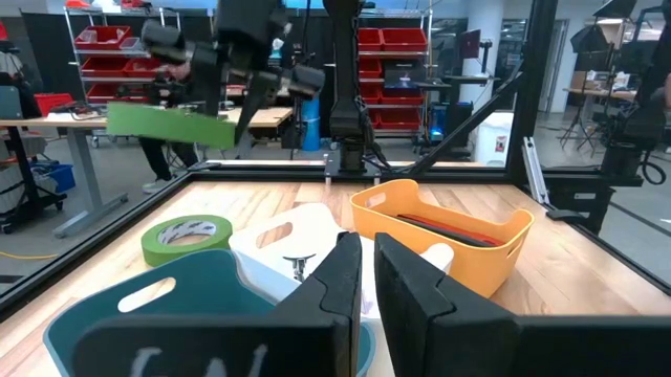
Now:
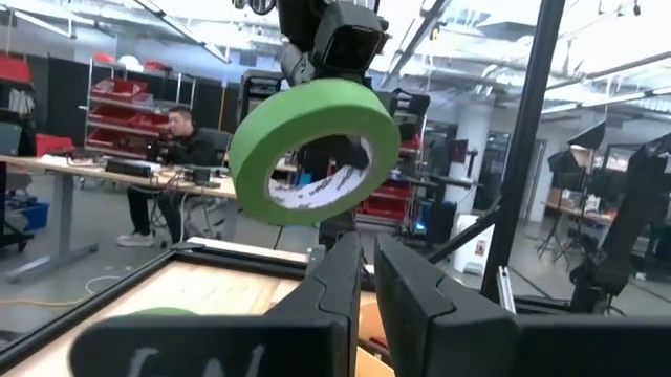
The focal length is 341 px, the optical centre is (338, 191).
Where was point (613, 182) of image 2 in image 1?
[645, 54]
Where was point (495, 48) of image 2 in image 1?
out of view
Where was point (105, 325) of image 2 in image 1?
on the gripper
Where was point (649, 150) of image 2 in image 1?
out of view
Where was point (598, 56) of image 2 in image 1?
out of view
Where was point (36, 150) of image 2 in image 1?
[39, 110]
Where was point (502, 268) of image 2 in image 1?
[528, 139]
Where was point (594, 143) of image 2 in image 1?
[625, 11]
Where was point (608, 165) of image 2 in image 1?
[640, 37]
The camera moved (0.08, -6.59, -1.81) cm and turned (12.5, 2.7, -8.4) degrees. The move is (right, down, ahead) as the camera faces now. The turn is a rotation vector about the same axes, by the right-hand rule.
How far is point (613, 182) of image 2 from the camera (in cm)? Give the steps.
In image 1: (645, 54)
Lens distortion: small
Corrected for the turn = (645, 54) rotated by (-12.5, -2.7, 8.4) degrees = (614, 178)
Parallax in y = 178 - 182 = -4 px, too small to triangulate
Depth ~ 418.6 cm
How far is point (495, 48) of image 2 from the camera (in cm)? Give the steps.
In image 1: out of view, so can't triangulate
Depth ~ 455.6 cm
